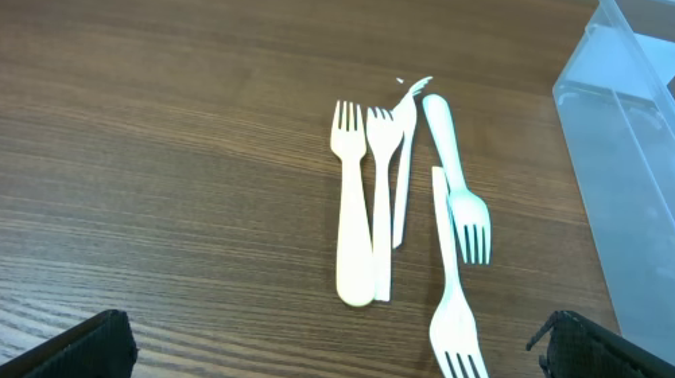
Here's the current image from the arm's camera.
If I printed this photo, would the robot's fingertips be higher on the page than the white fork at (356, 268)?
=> No.
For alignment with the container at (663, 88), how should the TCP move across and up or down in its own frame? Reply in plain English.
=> You'd go 19cm right and 1cm up.
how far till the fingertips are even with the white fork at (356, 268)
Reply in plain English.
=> Approximately 13cm.
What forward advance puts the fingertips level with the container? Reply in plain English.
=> About 18cm.
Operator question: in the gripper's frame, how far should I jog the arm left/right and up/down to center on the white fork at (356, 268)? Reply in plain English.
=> Go 1cm right and 8cm down.
